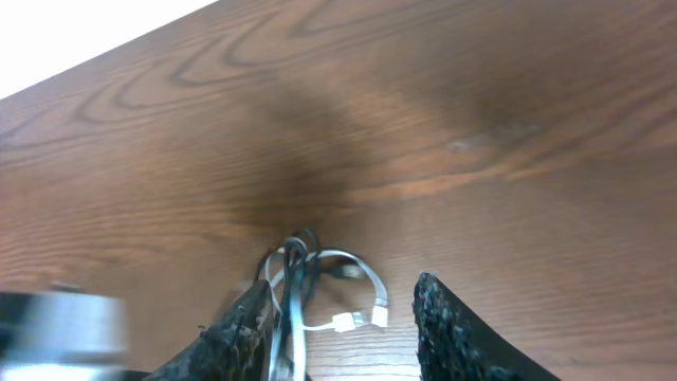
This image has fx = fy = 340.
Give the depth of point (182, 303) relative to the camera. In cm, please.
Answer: 41.7 cm.
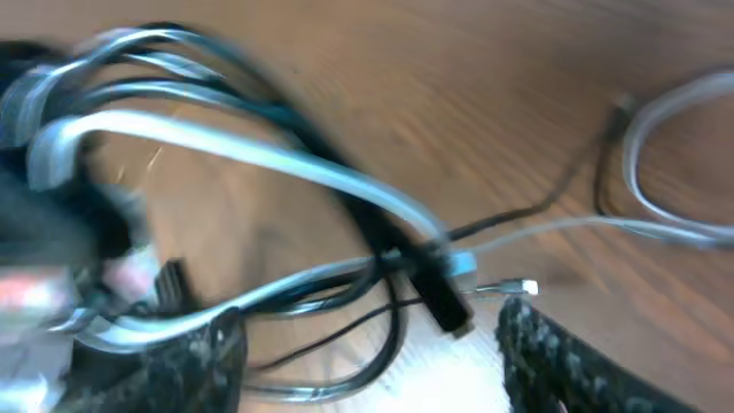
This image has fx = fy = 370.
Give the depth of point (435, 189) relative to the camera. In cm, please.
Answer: 37.4 cm.
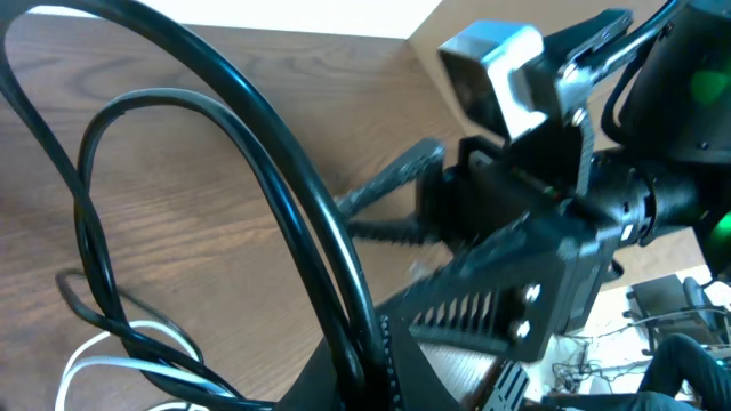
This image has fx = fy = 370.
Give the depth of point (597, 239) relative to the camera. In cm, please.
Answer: 14.1 cm.
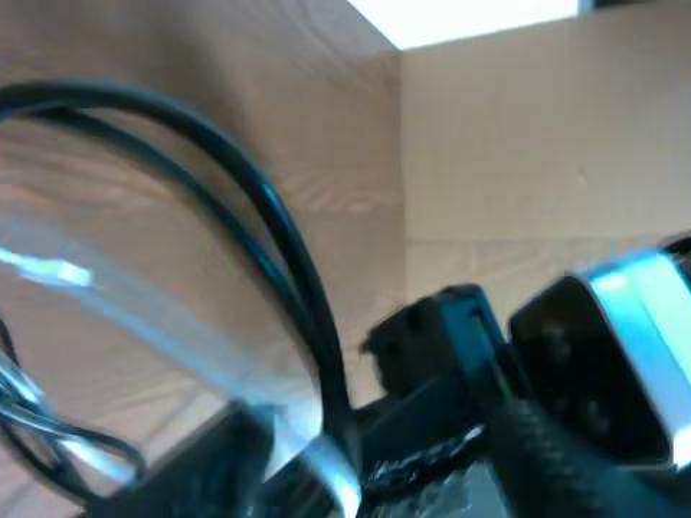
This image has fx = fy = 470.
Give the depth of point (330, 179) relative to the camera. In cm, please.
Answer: 72.1 cm.
